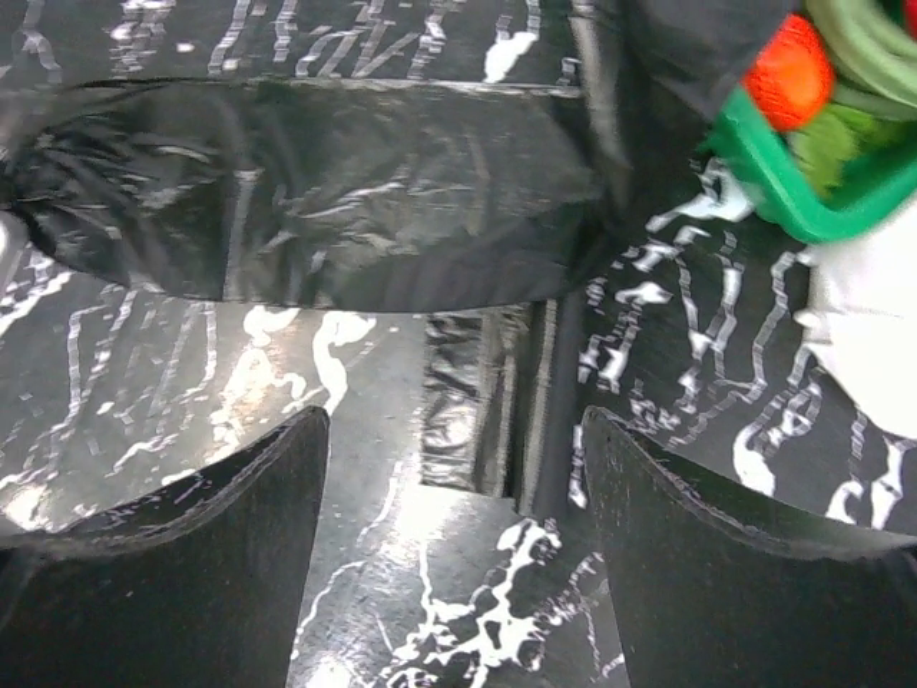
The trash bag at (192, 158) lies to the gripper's left.
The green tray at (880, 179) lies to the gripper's right.
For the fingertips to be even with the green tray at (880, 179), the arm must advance 10.4 cm.
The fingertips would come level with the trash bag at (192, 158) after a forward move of 19.0 cm.
